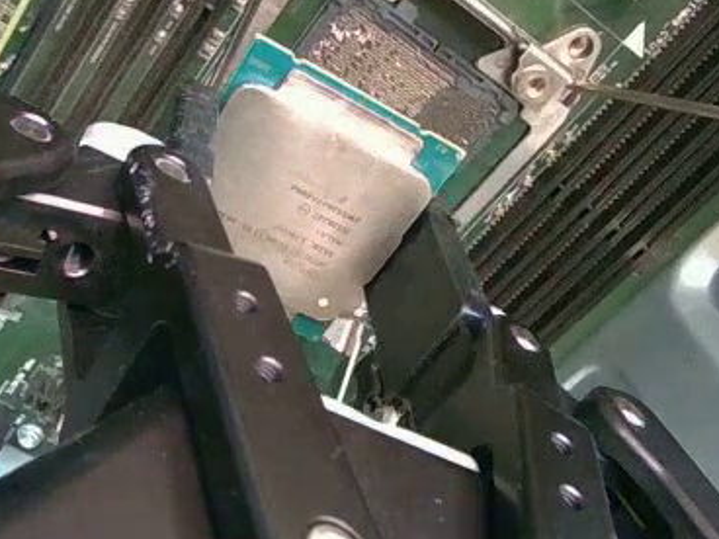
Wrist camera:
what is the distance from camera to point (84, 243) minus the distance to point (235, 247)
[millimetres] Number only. -46
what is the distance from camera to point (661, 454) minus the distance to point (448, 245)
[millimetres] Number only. -30
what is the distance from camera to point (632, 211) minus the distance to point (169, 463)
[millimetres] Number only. 139
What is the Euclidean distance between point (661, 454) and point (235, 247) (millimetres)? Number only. 79
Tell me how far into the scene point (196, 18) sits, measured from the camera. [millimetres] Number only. 170
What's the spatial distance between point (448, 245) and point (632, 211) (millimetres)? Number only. 85
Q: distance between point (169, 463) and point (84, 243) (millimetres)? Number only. 43
